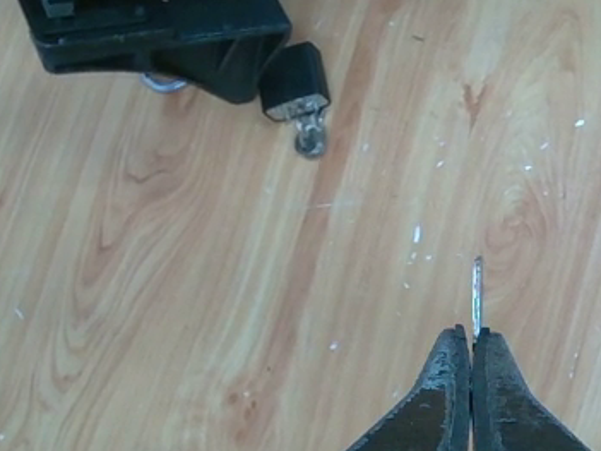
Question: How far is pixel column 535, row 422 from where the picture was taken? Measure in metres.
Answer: approx. 0.091 metres

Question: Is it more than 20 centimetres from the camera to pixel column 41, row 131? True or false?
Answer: true

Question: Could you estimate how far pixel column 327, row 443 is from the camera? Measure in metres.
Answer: approx. 0.372 metres

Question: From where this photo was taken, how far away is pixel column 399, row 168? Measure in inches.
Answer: approx. 15.2 inches

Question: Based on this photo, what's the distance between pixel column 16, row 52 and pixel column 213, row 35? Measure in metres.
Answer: approx. 0.187 metres

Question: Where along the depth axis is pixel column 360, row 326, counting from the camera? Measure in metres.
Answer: approx. 0.378 metres

